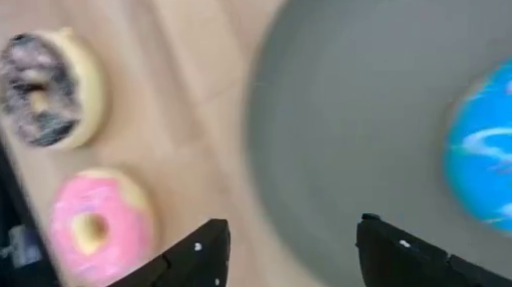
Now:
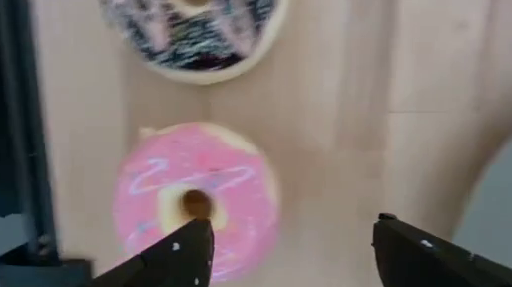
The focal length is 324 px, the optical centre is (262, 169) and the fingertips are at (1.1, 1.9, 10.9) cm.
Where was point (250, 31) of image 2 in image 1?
[70, 104]
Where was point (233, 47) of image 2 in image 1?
[67, 117]
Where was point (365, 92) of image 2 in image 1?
[176, 101]
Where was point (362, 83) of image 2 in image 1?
[171, 96]
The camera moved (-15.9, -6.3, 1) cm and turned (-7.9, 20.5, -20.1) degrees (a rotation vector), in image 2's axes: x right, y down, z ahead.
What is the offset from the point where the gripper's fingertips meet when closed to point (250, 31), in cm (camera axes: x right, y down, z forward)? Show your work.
Match in image 1: (70, 104)
Lens distortion: small
With the camera's turn undone = (70, 104) rotated by (7.9, -20.5, 20.1) degrees = (-94, -93)
Shift in x = -94 − 250 = -344 px
Pixels from centre = -94 − 262 = -356 px
Depth = (focal length × move right − pixels from centre × move ahead) ÷ shift = (324 × (-15.9) − (-356) × 1) ÷ (-344) = (-5151.6 − (-356)) ÷ (-344) = -4795.6 ÷ (-344) = 13.9 cm
Right of the camera = (x − centre x) × depth ÷ focal length = (250 − 262) × 13.9 ÷ 324 = -0.5 cm
Down from the camera = (y − centre y) × depth ÷ focal length = (31 − 169) × 13.9 ÷ 324 = -5.9 cm
Offset = (right, down, depth) − fingertips = (-0.5, -5.9, 13.9) − (1.1, 1.9, 10.9) = (-1.6, -7.8, 3.0) cm
Would closing now pinch that exact spot? no
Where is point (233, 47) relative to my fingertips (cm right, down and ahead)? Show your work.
Match in image 1: (67, 117)
Lens distortion: small
With the camera's turn undone = (67, 117) rotated by (7.9, -20.5, 20.1) degrees = (-105, -77)
Shift in x = -105 − 233 = -338 px
Pixels from centre = -105 − 262 = -367 px
Depth = (focal length × move right − pixels from centre × move ahead) ÷ shift = (324 × (-15.9) − (-367) × 1) ÷ (-338) = (-5151.6 − (-367)) ÷ (-338) = -4784.6 ÷ (-338) = 14.2 cm
Right of the camera = (x − centre x) × depth ÷ focal length = (233 − 262) × 14.2 ÷ 324 = -1.3 cm
Down from the camera = (y − centre y) × depth ÷ focal length = (47 − 169) × 14.2 ÷ 324 = -5.3 cm
Offset = (right, down, depth) − fingertips = (-1.3, -5.3, 14.2) − (1.1, 1.9, 10.9) = (-2.4, -7.2, 3.3) cm
Would closing now pinch that exact spot? no
